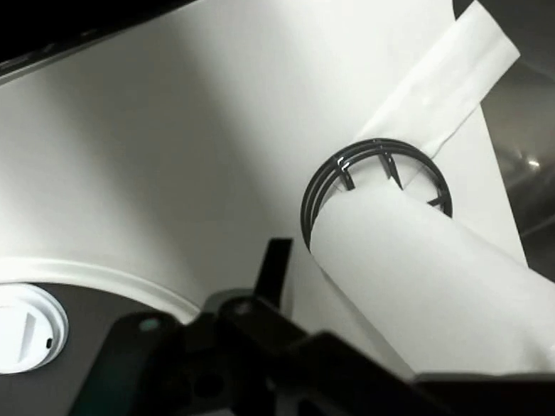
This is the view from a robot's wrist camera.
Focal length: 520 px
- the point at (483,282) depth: 31.9 centimetres
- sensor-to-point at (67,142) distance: 49.1 centimetres
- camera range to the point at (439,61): 51.5 centimetres
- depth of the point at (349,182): 53.0 centimetres
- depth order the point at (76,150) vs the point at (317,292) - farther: the point at (317,292)
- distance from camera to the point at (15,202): 50.2 centimetres
